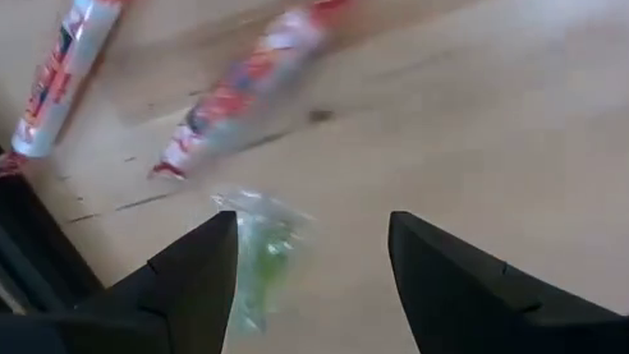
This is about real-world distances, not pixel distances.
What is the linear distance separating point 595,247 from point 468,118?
70mm

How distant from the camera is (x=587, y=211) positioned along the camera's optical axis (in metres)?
0.15

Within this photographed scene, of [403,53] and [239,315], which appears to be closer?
[403,53]

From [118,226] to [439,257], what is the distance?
130 mm

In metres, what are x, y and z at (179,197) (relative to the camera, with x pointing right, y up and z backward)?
(-0.051, -0.008, -0.153)

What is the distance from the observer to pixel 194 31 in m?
0.12

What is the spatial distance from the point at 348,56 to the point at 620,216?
0.11 metres

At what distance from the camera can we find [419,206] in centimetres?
14.9

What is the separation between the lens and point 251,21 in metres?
0.12

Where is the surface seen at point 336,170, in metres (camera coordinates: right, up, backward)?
(0.007, 0.002, -0.144)

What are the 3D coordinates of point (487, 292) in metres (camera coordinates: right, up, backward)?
(0.027, -0.018, -0.068)

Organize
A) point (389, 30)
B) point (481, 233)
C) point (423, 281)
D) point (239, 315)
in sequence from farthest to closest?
point (239, 315) → point (481, 233) → point (389, 30) → point (423, 281)

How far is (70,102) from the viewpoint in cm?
12.7

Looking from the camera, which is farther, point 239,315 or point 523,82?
point 239,315

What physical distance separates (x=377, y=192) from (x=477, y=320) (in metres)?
0.08

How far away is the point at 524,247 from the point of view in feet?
0.51

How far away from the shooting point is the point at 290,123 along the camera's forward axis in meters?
0.14

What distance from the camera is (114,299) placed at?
6.0 cm

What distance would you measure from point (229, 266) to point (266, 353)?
0.12m

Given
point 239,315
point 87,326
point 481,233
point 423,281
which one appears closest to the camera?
point 87,326

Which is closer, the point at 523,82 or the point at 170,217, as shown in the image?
the point at 523,82

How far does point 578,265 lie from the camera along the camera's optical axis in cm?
15.8

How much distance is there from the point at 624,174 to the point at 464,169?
49mm
